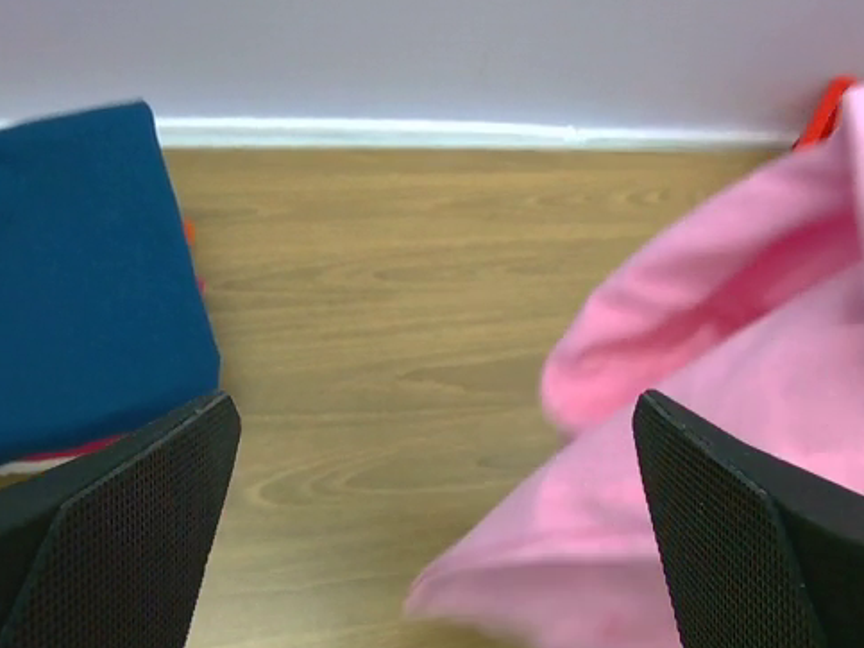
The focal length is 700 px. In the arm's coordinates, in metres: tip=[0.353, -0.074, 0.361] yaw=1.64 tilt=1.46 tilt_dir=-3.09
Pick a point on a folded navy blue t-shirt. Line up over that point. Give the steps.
Folded navy blue t-shirt: at (25, 301)
Going straight down, the gripper lands at: (344, 646)
Error right in the image ≈ -0.206 m
Error up in the image ≈ 0.165 m
Image right, in the arm's axes = (cos(yaw), sin(yaw)) = (cos(1.64), sin(1.64)) = (-0.069, 0.998)
Image up, in the arm's axes = (-sin(yaw), cos(yaw)) = (-0.998, -0.069)
Move = error right × image right + error up × image up = -0.206 × (-0.069, 0.998) + 0.165 × (-0.998, -0.069) = (-0.150, -0.217) m
Goal = tip + move = (0.353, -0.074) + (-0.150, -0.217) = (0.203, -0.291) m
Length of the move = √((-0.150)² + (-0.217)²) = 0.264 m
Lined up already (within 0.02 m)? 0.264 ≥ 0.02, so no
